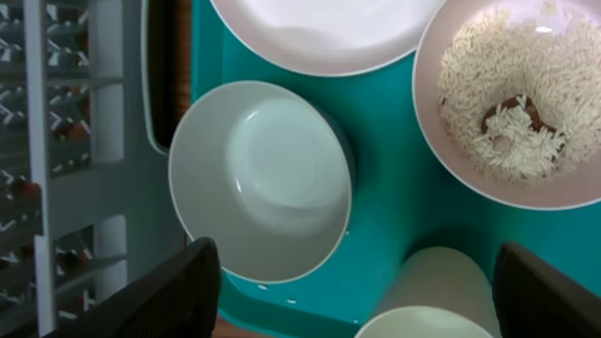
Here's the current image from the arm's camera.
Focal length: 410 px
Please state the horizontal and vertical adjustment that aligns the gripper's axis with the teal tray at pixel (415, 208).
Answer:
Right by 3.7 cm, down by 9.2 cm.
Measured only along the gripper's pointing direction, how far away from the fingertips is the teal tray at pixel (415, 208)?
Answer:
13.9 cm.
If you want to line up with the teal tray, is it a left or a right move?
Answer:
Right.
